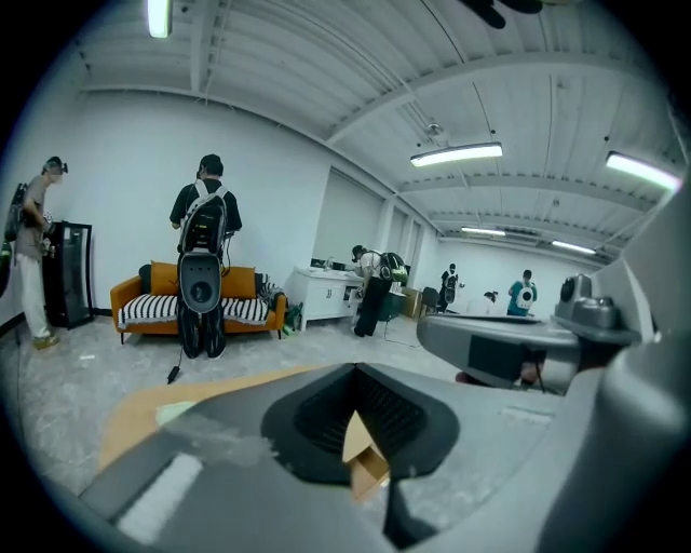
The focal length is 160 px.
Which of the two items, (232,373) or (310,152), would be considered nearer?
(232,373)

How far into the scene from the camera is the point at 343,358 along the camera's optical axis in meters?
1.586

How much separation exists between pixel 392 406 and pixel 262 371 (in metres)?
1.455

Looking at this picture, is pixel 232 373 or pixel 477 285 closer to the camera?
pixel 232 373

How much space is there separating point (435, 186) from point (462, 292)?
3289 millimetres

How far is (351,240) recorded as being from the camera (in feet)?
9.488

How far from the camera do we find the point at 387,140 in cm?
180.3

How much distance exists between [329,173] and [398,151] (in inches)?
43.46

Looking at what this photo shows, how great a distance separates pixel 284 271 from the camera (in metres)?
2.107

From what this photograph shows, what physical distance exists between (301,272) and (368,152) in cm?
209.9

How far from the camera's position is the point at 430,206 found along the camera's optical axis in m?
3.505

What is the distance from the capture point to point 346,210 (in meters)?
2.670

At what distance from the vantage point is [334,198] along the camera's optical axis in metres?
2.474

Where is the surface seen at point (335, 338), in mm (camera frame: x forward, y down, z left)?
(1961, 723, 172)

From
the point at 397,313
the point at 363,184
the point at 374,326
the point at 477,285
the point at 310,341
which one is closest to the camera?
the point at 310,341

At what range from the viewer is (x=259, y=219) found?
1768 mm

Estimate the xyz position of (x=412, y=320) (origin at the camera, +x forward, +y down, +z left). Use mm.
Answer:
(3246, 834, -1337)
